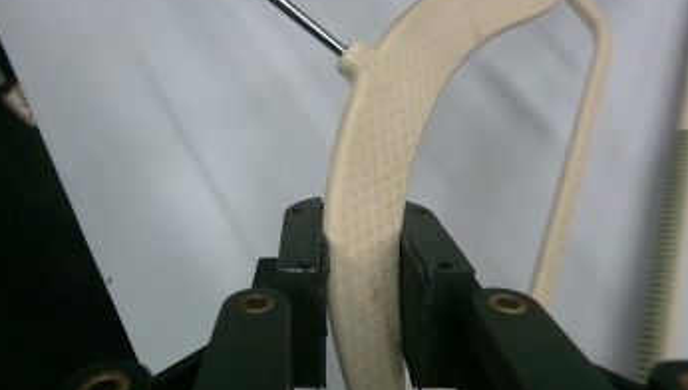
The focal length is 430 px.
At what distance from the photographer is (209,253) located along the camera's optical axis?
0.452 ft

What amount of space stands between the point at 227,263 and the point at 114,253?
0.04 metres

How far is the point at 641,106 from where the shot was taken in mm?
178

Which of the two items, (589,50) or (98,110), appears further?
(589,50)

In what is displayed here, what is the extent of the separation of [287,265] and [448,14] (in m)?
0.06

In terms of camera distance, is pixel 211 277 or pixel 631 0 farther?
pixel 631 0

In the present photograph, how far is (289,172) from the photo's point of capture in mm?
151

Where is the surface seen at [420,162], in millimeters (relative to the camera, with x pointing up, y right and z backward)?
(12, 27, -158)

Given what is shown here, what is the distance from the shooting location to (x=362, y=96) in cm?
7.9

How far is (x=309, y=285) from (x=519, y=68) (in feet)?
0.49

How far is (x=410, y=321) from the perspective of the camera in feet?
0.25

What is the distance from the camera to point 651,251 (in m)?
0.15

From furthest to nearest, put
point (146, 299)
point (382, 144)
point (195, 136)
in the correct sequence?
point (195, 136) > point (146, 299) > point (382, 144)

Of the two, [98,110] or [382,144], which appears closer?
[382,144]

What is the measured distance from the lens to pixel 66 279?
8.17 inches

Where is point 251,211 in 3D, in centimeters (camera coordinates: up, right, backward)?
(-0.6, -3.1, -14.5)

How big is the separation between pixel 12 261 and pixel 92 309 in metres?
0.05

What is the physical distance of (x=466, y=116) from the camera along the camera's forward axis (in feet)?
0.55

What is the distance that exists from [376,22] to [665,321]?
5.83 inches

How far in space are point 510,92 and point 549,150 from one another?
0.03 metres

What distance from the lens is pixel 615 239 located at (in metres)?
0.15

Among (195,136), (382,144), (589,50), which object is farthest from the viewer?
(589,50)

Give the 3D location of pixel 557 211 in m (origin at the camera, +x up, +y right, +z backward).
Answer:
(-0.006, 0.073, -0.153)
